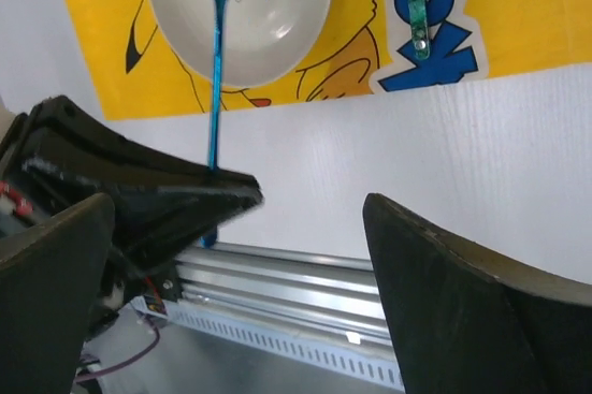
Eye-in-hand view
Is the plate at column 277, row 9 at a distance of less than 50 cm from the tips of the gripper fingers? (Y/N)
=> Y
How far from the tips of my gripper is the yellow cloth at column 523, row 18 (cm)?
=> 24.7 cm
